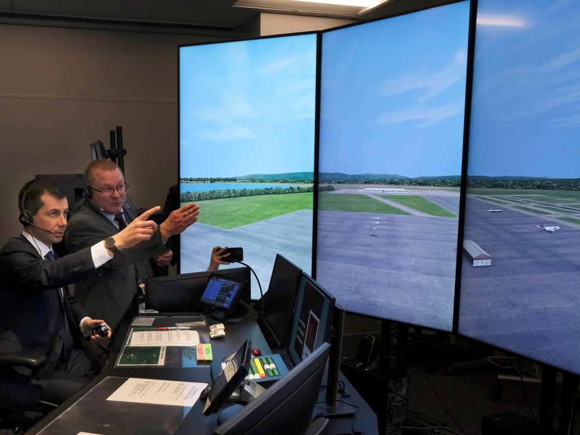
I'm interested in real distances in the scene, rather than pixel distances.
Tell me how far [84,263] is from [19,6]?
3.37 metres

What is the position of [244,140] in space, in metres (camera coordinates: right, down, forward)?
(-0.31, -0.53, 3.53)

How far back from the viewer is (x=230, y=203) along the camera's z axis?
143 inches

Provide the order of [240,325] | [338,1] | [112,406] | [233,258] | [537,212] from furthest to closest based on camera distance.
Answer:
1. [338,1]
2. [233,258]
3. [240,325]
4. [537,212]
5. [112,406]

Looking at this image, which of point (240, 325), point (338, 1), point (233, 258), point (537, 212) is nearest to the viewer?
point (537, 212)

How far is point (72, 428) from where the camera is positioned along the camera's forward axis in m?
1.54

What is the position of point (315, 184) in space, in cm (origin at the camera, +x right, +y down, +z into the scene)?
(16, -21, 320)

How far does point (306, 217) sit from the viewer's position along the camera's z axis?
3.29 metres

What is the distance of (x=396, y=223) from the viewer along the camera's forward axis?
2.81 m

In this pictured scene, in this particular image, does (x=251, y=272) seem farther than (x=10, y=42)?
No

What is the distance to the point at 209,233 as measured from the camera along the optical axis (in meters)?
3.72

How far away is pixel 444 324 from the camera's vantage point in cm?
259

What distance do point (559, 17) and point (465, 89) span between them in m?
0.52

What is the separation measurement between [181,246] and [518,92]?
2.56 m

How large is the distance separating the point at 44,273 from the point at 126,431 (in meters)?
0.88

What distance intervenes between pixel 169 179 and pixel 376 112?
3115 millimetres

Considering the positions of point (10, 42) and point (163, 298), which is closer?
point (163, 298)

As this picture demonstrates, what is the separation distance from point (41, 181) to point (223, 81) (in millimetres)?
1630

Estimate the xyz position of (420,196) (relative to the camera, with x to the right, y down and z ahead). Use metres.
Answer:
(0.69, -0.11, 2.68)

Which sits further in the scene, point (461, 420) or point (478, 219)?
point (461, 420)

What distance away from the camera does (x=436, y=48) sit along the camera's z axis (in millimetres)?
2562

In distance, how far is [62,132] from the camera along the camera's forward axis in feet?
16.4

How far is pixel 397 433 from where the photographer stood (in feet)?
9.28
